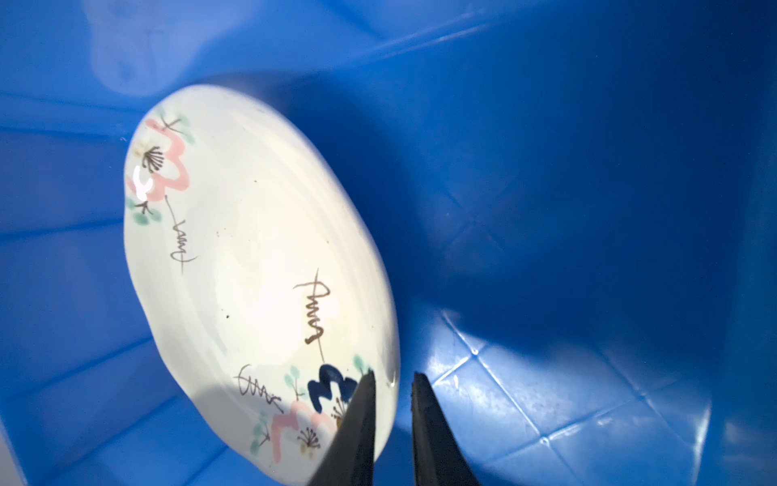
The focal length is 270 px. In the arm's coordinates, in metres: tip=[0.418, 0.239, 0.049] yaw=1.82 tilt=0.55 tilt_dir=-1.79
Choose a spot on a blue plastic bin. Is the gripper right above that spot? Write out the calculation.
Blue plastic bin: at (546, 144)
Where the gripper would land: (403, 369)
Error right in the picture ≈ 0.039 m
Error up in the picture ≈ 0.076 m
Picture right, in the arm's axes = (cos(yaw), sin(yaw)) = (cos(1.82), sin(1.82)) = (-0.247, 0.969)
Picture up, in the arm's axes = (-sin(yaw), cos(yaw)) = (-0.969, -0.247)
Move = error right × picture right + error up × picture up = 0.039 × (-0.247, 0.969) + 0.076 × (-0.969, -0.247) = (-0.083, 0.019) m
Goal = tip + move = (0.418, 0.239) + (-0.083, 0.019) = (0.335, 0.258) m
Distance to move = √((-0.083)² + 0.019²) = 0.085 m
Lined up (within 0.02 m)? 0.085 ≥ 0.02, so no
